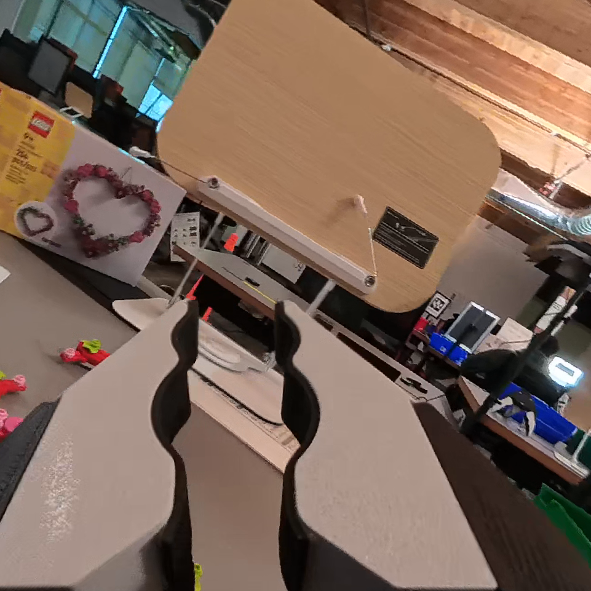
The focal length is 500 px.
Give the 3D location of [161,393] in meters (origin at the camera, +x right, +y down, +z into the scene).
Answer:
(-0.027, 0.020, 0.094)

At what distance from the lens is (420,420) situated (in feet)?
0.302

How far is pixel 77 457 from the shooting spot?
7.6 cm

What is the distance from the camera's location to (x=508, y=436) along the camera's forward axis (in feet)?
5.243

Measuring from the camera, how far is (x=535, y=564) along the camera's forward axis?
6.7 centimetres

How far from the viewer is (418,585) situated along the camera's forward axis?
6.2 cm

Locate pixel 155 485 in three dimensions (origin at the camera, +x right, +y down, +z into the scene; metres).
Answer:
(-0.022, 0.030, 0.073)

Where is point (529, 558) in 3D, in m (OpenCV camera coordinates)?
(0.031, 0.036, 0.067)

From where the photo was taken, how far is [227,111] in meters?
0.529

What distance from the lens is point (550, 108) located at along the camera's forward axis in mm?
5479

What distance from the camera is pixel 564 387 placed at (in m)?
3.480

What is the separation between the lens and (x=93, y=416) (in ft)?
0.282
